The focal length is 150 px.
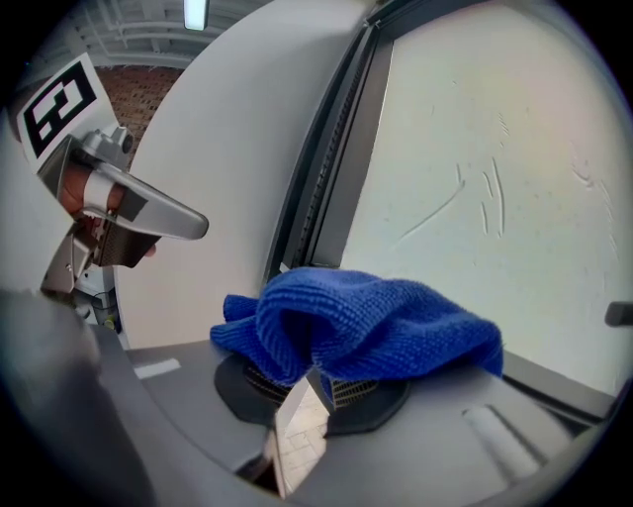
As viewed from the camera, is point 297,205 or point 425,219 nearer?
point 425,219

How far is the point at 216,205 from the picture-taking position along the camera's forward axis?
0.715 feet

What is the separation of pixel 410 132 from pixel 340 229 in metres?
0.185

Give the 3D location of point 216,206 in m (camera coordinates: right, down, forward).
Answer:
(-0.166, -0.073, 0.218)

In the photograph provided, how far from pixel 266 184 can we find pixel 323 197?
0.399 feet

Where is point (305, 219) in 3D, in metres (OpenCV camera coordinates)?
(-0.014, -0.040, 0.193)

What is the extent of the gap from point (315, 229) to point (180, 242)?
0.228m

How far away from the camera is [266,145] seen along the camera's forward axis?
22.9 centimetres

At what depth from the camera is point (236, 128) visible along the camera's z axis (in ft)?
0.647

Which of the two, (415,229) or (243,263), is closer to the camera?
(415,229)

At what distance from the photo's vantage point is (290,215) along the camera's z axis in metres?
0.240

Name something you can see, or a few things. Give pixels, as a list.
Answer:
- blue cloth (366,322)

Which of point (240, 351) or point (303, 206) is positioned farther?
point (303, 206)

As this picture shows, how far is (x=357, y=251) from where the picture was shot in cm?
21.9

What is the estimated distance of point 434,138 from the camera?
13.4 cm

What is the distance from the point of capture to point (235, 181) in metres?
0.223

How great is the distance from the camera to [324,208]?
19.9 cm

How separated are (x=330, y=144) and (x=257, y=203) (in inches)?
6.09
